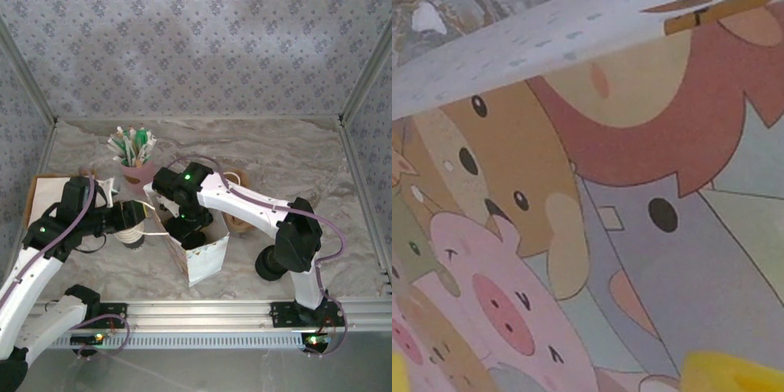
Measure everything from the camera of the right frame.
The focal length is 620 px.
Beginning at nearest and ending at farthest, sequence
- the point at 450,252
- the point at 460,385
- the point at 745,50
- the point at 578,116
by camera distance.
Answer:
the point at 745,50
the point at 578,116
the point at 450,252
the point at 460,385

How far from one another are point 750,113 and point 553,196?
55 mm

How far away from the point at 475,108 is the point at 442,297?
0.10m

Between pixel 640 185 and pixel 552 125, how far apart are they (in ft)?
0.07

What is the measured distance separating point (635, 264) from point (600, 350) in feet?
0.12

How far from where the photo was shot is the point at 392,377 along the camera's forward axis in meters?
0.08

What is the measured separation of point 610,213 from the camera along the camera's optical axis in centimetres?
12.9

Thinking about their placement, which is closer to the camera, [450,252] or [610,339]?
[610,339]

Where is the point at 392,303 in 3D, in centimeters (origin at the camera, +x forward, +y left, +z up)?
(25.8, 8.3, -4.6)

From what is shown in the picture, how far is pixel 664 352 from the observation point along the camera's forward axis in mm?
141

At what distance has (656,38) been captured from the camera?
99 mm

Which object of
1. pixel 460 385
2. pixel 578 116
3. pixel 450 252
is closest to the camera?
pixel 578 116

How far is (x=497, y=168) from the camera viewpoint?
0.15m

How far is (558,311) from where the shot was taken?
0.537 ft

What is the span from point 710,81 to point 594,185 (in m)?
0.04

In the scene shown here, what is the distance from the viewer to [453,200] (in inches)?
6.75

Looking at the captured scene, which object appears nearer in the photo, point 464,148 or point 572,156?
point 572,156

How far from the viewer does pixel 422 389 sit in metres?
0.29

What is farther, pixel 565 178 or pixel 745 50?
pixel 565 178

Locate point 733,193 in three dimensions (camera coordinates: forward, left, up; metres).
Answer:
(0.106, -0.024, 0.001)

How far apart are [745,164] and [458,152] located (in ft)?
0.26

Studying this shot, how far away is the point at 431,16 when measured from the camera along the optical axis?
1.089 ft

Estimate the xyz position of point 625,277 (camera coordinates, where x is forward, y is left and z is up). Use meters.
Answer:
(0.136, -0.008, -0.018)
